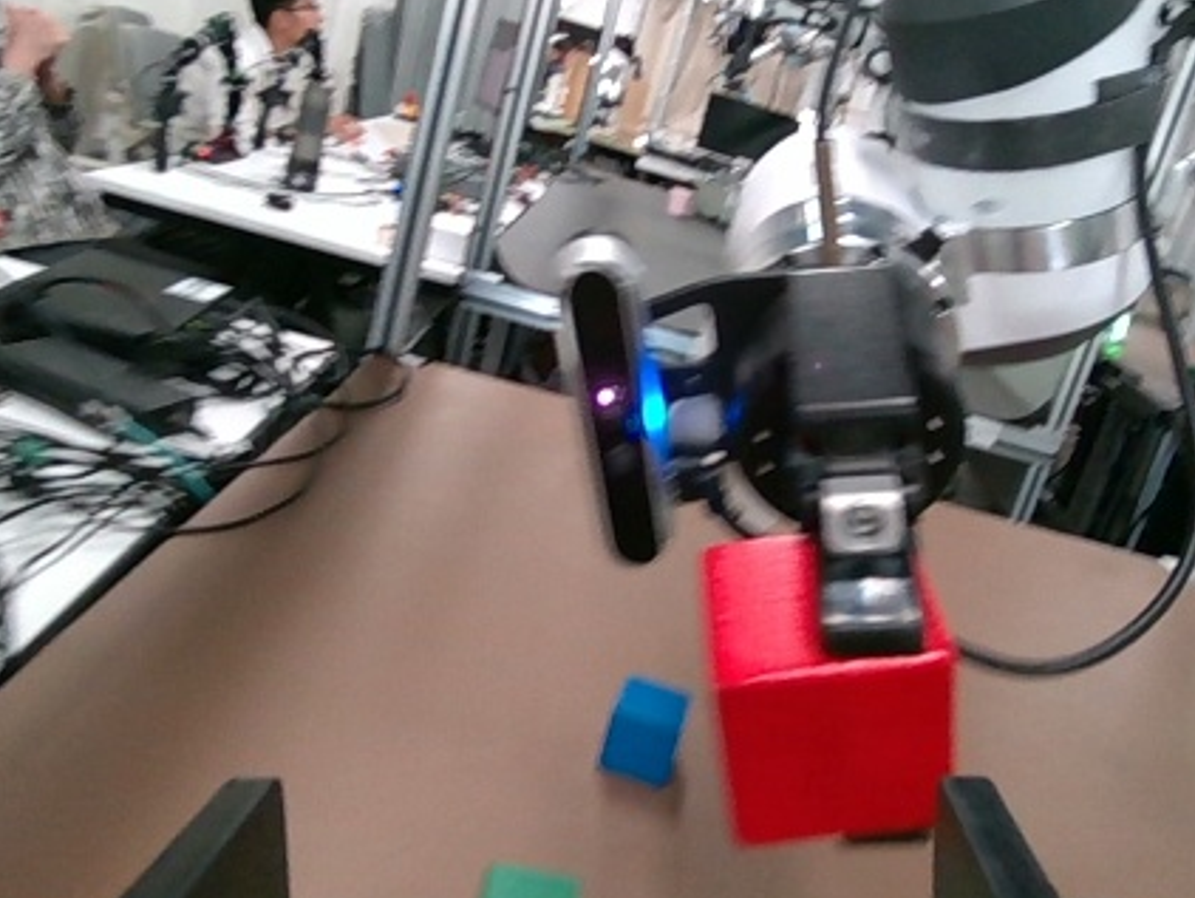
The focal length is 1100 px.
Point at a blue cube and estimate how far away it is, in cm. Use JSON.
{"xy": [649, 732], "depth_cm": 75.6}
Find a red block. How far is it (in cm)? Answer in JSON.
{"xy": [831, 703], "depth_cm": 32.3}
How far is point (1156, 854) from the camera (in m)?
0.857
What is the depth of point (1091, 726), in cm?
104.0
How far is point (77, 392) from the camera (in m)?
1.004
